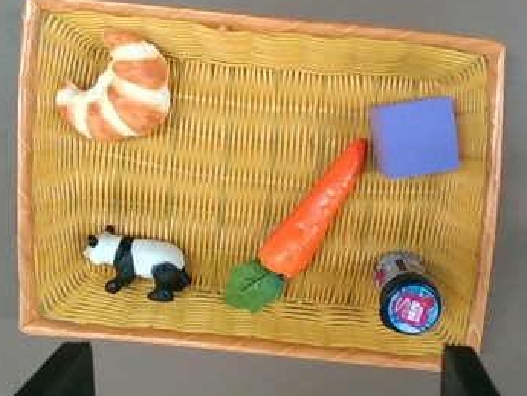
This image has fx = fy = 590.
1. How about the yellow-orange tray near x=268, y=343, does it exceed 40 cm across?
nope
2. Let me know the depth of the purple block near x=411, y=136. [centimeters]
around 48.2 cm
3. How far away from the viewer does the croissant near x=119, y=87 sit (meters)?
around 0.493 m
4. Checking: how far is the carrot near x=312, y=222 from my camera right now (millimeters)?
around 518 mm
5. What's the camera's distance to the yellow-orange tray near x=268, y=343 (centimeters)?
around 50.1 cm
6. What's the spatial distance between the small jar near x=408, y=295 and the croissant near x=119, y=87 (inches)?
around 11.5 in
